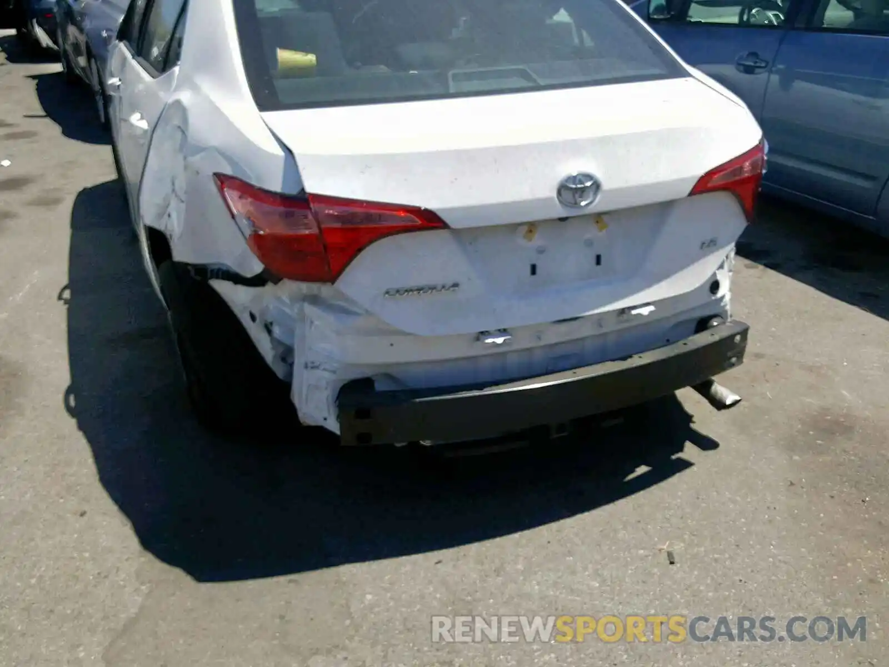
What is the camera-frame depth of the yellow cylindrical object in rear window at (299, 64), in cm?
296.7
